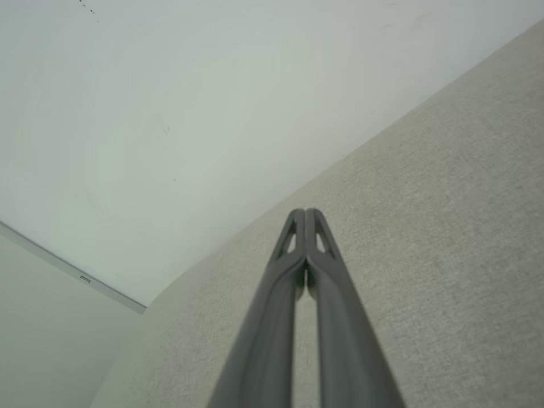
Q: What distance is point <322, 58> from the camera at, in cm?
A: Around 52.5 centimeters
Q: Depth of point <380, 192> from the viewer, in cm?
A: Around 29.6 centimeters
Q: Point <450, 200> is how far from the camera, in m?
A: Around 0.220 meters
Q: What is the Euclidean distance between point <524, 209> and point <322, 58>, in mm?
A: Around 463 millimeters
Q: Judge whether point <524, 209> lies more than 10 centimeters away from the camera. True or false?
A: True
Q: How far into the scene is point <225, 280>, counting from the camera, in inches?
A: Around 17.9 inches
